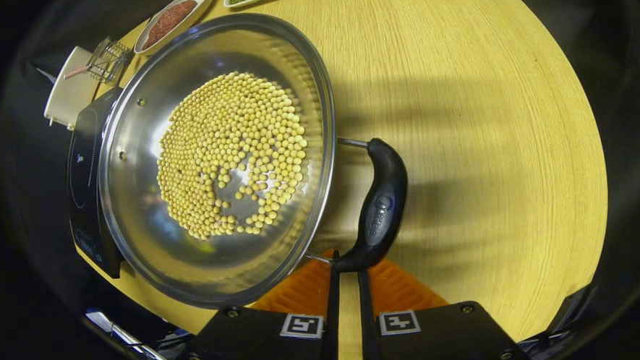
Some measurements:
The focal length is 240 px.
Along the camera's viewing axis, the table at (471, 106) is 0.162 m out.
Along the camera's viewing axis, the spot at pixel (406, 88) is 0.179 m out.
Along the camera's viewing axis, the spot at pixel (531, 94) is 0.143 m out.
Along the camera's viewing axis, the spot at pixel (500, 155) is 0.151 m out.
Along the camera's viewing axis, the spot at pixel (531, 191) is 0.139 m out.
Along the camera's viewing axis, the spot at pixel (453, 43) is 0.169 m out.
